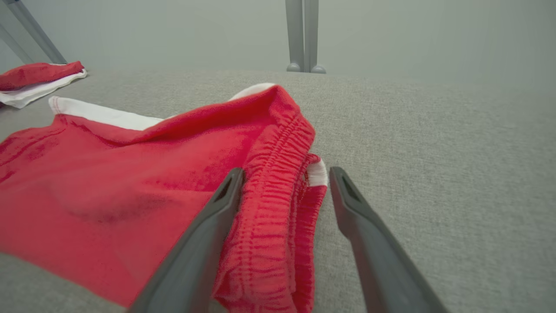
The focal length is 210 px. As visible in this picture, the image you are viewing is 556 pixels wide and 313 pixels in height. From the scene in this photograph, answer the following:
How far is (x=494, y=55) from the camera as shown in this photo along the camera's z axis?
1.380 ft

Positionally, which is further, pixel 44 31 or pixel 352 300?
pixel 44 31

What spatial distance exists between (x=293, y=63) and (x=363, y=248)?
1.918 ft

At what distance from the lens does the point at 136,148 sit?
171 mm

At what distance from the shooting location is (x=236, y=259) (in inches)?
3.15

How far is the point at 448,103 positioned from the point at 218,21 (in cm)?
56.7

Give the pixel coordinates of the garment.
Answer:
[130, 191]

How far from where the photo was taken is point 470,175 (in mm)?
149

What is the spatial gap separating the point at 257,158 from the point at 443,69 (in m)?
0.56

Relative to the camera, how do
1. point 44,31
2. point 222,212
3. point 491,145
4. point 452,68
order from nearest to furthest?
point 222,212, point 491,145, point 452,68, point 44,31

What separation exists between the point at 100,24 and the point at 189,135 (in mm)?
846

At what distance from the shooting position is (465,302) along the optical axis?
0.330 feet

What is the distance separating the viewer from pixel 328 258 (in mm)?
121

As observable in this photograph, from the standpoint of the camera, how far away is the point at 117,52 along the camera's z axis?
74.4cm

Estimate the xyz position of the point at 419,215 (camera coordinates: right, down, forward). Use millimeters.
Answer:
(88, 38, 132)

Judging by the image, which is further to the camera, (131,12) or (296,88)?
(131,12)

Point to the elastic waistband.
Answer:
(282,204)

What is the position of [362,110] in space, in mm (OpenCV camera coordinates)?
(84, -44, 213)

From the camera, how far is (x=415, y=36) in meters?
0.44
